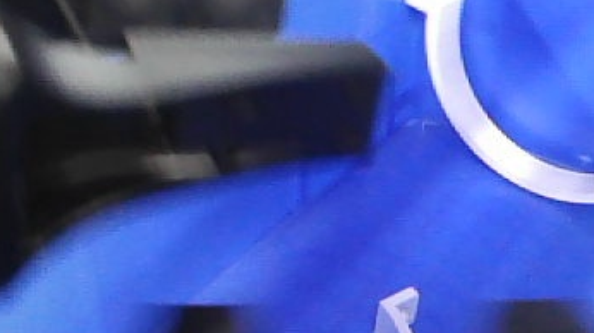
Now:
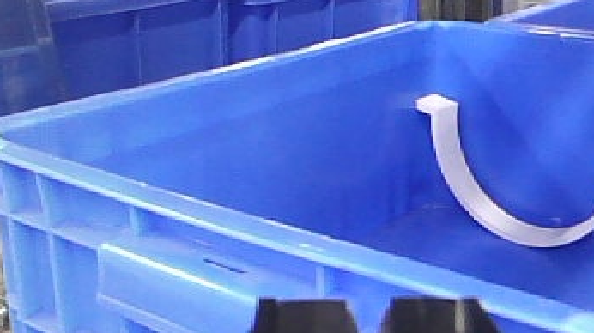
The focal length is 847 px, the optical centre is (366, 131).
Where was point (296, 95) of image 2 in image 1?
hidden
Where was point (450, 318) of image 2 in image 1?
on the gripper
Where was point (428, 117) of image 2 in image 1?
[421, 16]
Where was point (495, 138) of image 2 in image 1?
[511, 44]
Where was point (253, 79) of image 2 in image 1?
hidden
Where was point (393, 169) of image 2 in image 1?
hidden
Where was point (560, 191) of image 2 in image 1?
out of view
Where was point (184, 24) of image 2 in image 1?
out of view
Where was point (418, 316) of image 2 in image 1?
on the gripper
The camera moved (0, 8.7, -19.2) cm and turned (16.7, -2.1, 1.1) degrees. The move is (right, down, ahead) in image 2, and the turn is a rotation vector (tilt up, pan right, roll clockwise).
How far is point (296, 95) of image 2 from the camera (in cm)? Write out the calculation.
Match in image 1: hidden, so can't triangulate
Depth by eye ≈ 54.9 cm
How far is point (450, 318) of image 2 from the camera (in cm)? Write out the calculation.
Match in image 1: it moves with the camera, so can't triangulate
Depth by eye ≈ 11.2 cm
